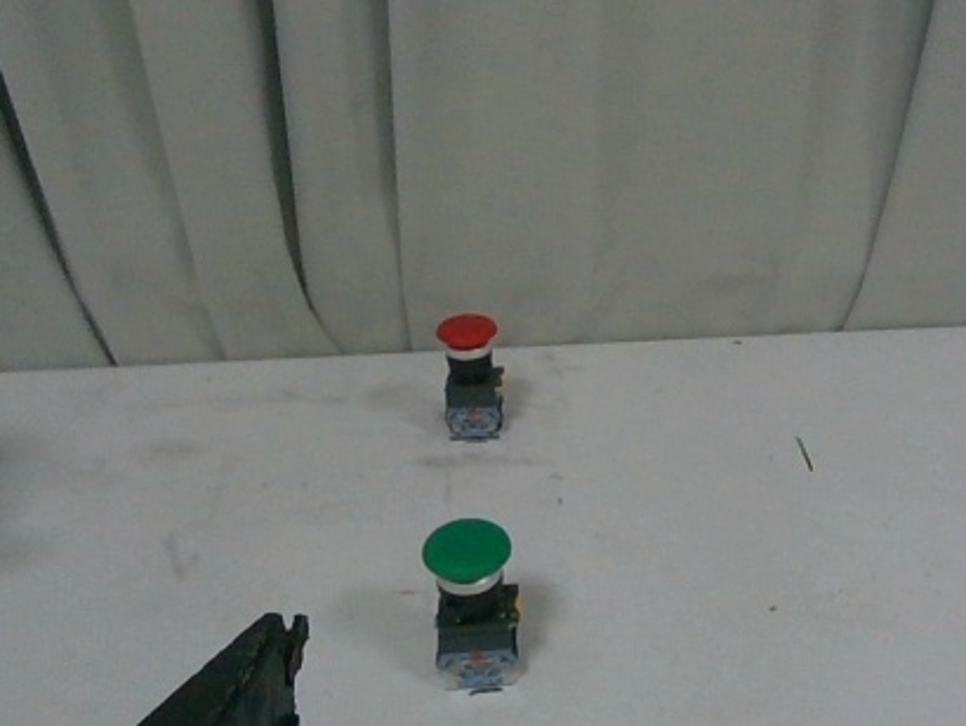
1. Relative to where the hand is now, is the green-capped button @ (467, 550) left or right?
left
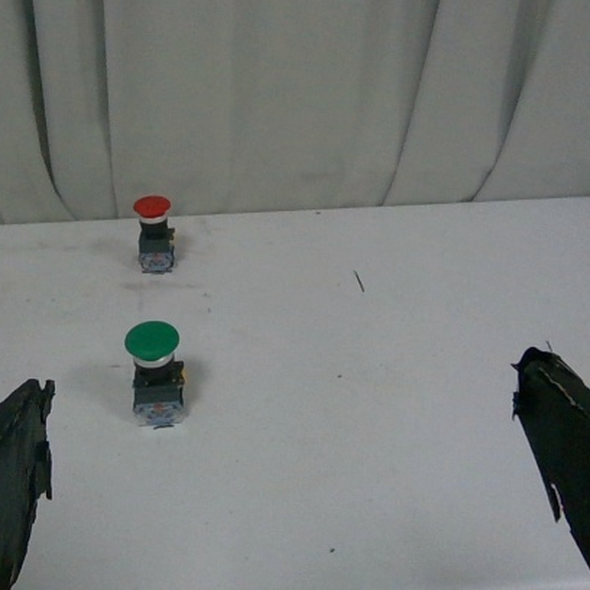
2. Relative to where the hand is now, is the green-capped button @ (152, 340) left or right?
left
